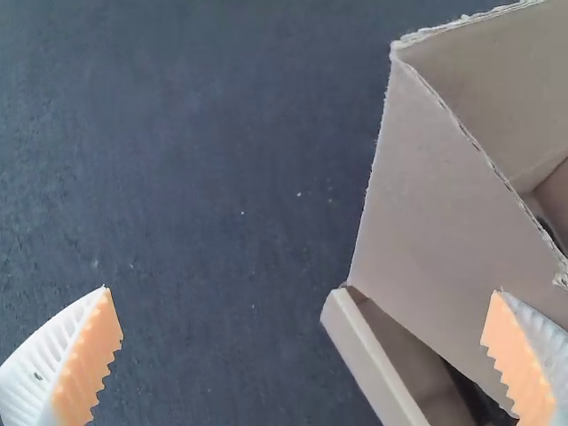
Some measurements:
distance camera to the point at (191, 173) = 28.5 cm.
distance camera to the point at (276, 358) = 26.5 cm.
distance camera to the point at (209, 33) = 31.1 cm.
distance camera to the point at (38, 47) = 29.8 cm.
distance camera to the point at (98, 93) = 29.3 cm.
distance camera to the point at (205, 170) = 28.7 cm.
